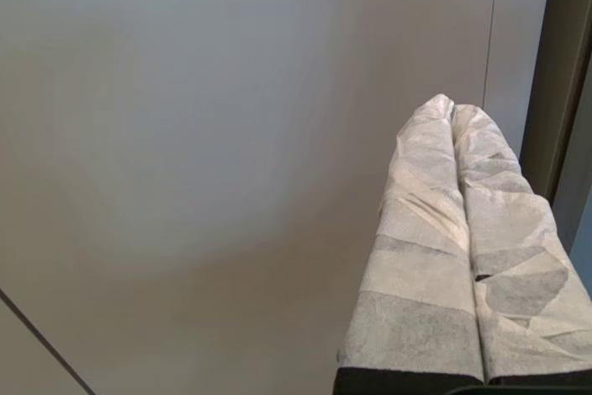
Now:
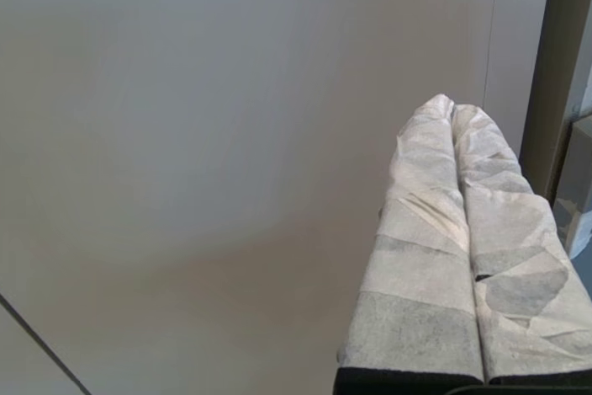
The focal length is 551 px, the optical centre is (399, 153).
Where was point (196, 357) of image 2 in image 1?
[124, 217]
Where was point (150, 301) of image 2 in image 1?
[44, 109]
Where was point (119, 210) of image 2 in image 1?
out of view
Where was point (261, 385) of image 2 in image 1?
[221, 279]
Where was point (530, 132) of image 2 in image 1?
out of view
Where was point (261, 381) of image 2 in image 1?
[219, 272]
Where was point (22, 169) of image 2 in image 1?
out of view
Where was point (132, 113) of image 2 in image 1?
out of view
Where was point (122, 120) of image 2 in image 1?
out of view
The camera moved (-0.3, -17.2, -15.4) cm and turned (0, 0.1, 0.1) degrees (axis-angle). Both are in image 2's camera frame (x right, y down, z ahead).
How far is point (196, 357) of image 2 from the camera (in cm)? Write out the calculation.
Same point in image 1: (124, 217)
Lens distortion: small
Without the rotation = (124, 217) rotated by (0, -0.1, -0.1) degrees = (123, 218)
Disparity in y = 218 - 357 = -139 px
Pixels from centre = 218 - 153 = 65 px
Depth = (focal length * move down - pixels from centre * move ahead) / disparity = (551 * (-17.2) - 65 * (-15.4)) / (-139) = (-9477.2 - (-1001)) / (-139) = -8476.2 / (-139) = 61.0 cm
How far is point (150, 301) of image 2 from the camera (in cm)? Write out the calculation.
Same point in image 1: (44, 109)
Lens distortion: small
Without the rotation = (44, 109) rotated by (0, -0.1, -0.1) degrees = (43, 110)
Disparity in y = 110 - 301 = -191 px
Pixels from centre = 110 - 153 = -43 px
Depth = (focal length * move down - pixels from centre * move ahead) / disparity = (551 * (-17.2) - (-43) * (-15.4)) / (-191) = (-9477.2 - 662.2) / (-191) = -10139.4 / (-191) = 53.1 cm
